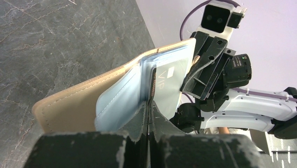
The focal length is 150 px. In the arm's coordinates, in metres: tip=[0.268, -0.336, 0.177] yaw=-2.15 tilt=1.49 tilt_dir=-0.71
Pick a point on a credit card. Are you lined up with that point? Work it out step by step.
Credit card: pixel (170, 81)
Going straight down, the gripper lands at: (52, 126)
Error right in the picture ≈ 0.008 m
Error up in the picture ≈ 0.023 m
Picture right, in the arm's axes = (cos(yaw), sin(yaw)) = (cos(-2.15), sin(-2.15)) = (-0.547, -0.837)
Picture up, in the arm's axes = (-sin(yaw), cos(yaw)) = (0.837, -0.547)
Move = error right × picture right + error up × picture up = 0.008 × (-0.547, -0.837) + 0.023 × (0.837, -0.547) = (0.015, -0.019) m
Target = tip + move = (0.268, -0.336) + (0.015, -0.019) = (0.283, -0.355) m
Length of the move = √(0.015² + (-0.019)²) = 0.024 m
Lined up (within 0.02 m)? 0.024 ≥ 0.02, so no
